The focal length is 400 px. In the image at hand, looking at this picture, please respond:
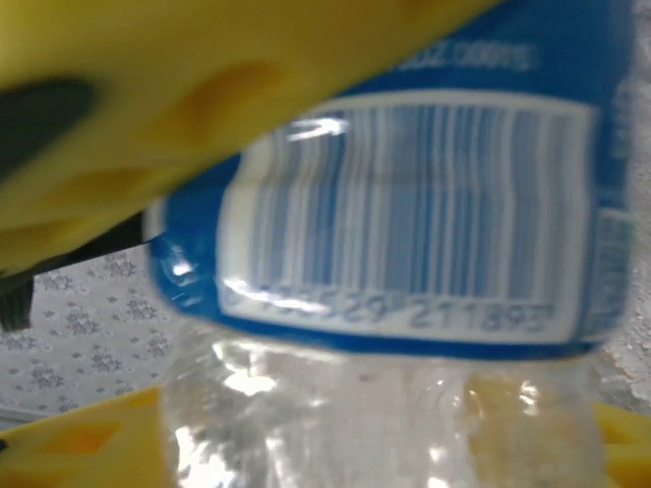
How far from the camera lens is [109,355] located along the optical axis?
0.64 metres

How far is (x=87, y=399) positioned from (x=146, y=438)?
738mm

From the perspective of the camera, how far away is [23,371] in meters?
0.59

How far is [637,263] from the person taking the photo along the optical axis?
238 millimetres

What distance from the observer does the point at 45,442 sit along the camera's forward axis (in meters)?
0.06

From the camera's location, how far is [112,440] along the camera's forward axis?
7.0 centimetres

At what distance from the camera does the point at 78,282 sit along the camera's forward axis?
57.2cm

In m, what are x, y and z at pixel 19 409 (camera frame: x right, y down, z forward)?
(-0.480, 0.258, 0.615)

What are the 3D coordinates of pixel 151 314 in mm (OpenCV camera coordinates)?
(-287, 115, 645)

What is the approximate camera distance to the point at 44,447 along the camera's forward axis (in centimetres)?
6.2

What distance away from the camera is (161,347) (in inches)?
26.74

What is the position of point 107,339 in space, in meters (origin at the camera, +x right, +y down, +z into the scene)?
(-0.351, 0.152, 0.631)

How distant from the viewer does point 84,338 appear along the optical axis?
61.3 centimetres
